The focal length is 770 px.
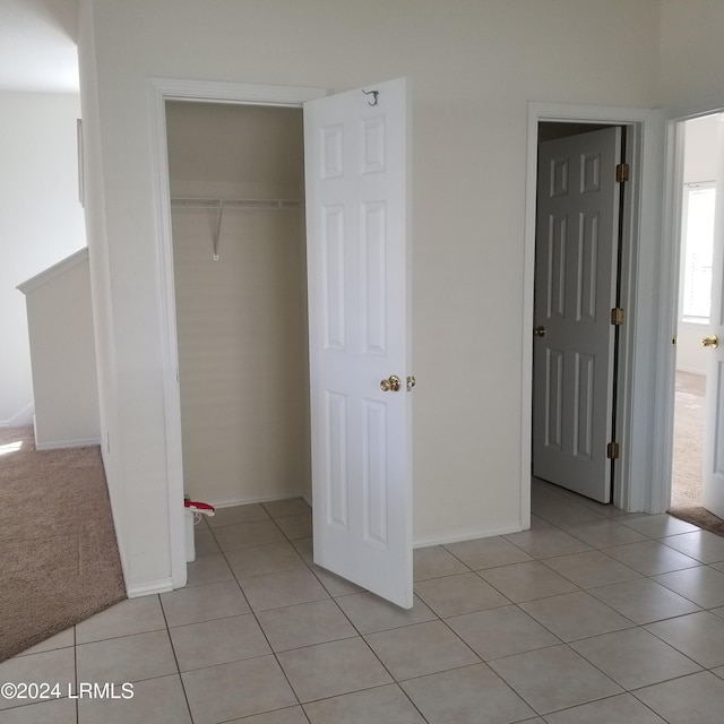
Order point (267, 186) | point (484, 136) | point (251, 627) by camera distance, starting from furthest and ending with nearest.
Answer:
point (267, 186) > point (484, 136) > point (251, 627)

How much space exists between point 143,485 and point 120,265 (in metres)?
0.89

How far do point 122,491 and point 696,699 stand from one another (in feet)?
7.28

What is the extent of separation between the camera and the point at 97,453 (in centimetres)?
537

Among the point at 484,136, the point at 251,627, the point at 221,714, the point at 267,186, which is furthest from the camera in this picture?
the point at 267,186

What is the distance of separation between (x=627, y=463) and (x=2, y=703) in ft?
10.0

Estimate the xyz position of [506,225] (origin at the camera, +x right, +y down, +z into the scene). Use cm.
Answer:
(67, -63, 355)

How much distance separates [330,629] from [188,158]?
92.7 inches

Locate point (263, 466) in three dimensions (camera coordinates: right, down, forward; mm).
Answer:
(-557, 589, 4312)

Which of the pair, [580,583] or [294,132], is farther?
[294,132]

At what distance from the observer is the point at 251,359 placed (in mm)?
4219

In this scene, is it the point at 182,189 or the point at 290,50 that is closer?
the point at 290,50

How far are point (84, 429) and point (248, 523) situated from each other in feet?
7.20

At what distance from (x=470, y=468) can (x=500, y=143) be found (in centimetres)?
152

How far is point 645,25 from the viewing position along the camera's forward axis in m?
3.70

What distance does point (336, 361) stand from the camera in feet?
10.3

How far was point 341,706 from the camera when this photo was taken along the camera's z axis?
2.34 metres

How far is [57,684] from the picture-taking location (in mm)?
2477

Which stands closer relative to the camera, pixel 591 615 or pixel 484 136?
pixel 591 615

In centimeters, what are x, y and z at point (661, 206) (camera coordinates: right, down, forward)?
(149, -78, 382)

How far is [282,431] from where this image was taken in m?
4.34

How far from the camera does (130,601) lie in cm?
307

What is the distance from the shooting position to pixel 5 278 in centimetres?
639
